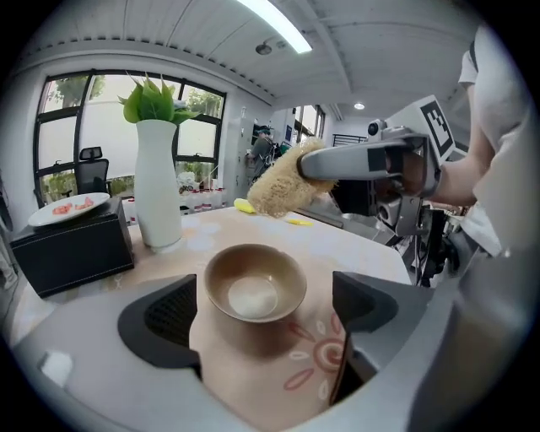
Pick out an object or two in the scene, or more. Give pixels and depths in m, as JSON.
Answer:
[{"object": "bowl", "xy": [255, 283], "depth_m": 0.169}]

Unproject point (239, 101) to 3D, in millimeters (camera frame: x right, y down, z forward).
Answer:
(-584, -2443, 2225)

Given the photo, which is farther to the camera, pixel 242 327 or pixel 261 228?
pixel 261 228

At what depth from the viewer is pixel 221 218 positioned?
376mm

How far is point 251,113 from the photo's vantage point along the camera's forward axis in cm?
253.9

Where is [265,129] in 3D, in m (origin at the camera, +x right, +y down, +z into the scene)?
(-0.011, -1.685, 2.292)

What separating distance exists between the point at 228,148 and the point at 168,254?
100.72 inches

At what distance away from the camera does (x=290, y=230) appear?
1.191ft

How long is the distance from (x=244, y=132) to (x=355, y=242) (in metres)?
2.474

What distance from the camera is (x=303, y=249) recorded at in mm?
279

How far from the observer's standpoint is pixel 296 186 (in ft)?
0.381

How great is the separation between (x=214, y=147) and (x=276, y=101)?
2119 millimetres

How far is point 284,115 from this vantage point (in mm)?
3335

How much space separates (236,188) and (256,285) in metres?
2.382

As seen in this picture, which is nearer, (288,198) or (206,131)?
(288,198)

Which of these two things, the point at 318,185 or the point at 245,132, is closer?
the point at 318,185

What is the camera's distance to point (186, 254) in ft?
0.678

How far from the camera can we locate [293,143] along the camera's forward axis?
430.7 centimetres
